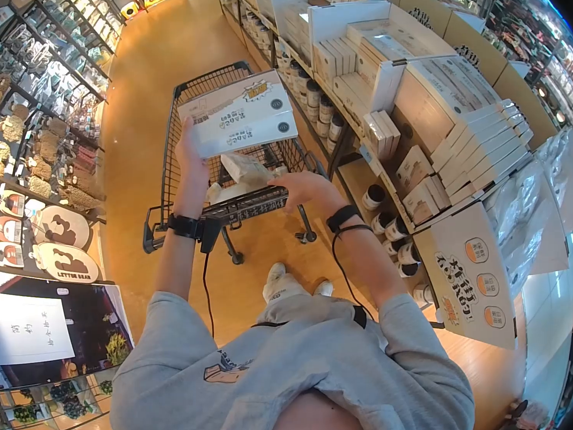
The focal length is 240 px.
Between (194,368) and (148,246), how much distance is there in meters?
0.425

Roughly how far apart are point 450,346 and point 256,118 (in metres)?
1.616

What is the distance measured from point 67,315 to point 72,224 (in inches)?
31.75

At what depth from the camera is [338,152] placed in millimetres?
1157

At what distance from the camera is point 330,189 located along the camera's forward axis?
0.476m

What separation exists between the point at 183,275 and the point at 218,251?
1247mm

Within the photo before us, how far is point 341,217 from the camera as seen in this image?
0.453 meters

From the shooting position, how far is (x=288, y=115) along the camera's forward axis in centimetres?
44.2

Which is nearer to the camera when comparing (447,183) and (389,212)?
(447,183)

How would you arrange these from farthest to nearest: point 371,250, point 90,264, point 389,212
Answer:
point 90,264, point 389,212, point 371,250

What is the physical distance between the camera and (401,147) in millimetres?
752

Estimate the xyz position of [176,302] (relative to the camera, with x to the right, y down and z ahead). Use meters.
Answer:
(-0.184, 0.148, 0.353)

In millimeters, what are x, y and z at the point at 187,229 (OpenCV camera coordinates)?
(-175, 26, 399)

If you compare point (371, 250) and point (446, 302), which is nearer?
point (371, 250)

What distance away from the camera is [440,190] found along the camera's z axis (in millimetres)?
608

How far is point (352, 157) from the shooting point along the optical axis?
1264mm

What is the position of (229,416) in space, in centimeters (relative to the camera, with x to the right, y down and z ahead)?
(-4.1, 16.3, 13.6)

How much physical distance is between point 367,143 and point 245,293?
126.1 centimetres

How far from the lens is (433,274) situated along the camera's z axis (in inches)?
27.59

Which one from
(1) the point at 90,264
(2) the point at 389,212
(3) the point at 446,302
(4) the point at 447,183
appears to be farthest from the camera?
(1) the point at 90,264

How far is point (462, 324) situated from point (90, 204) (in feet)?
8.291

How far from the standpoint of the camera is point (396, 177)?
837 millimetres

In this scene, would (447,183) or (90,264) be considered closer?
(447,183)
